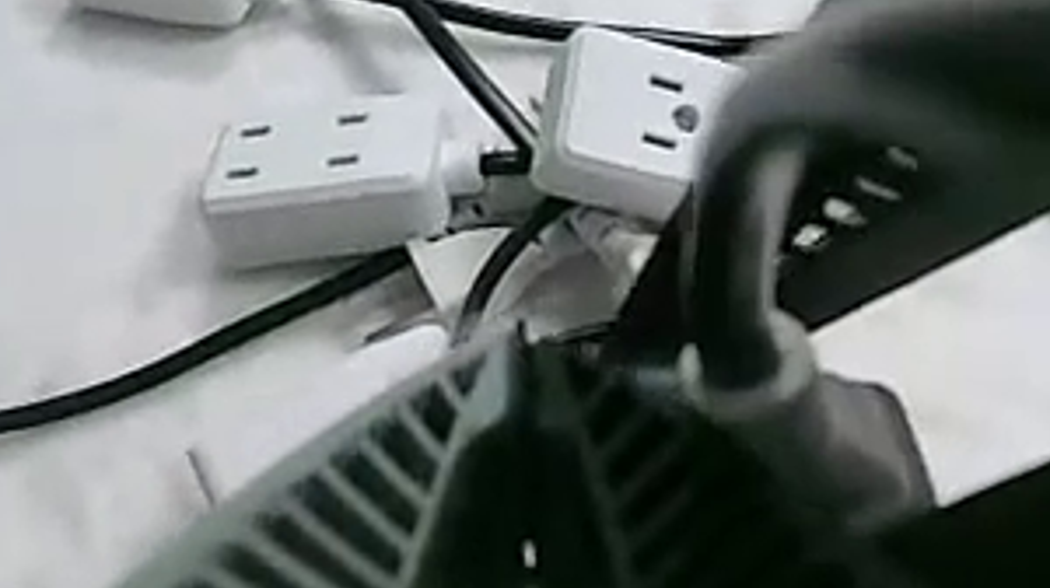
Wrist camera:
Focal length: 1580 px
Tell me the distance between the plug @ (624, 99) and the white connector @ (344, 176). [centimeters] About 6 cm
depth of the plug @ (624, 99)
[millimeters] About 302 mm
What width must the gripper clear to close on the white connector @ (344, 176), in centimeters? About 3 cm
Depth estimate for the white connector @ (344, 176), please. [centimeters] About 32 cm
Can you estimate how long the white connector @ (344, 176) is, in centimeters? About 6 cm
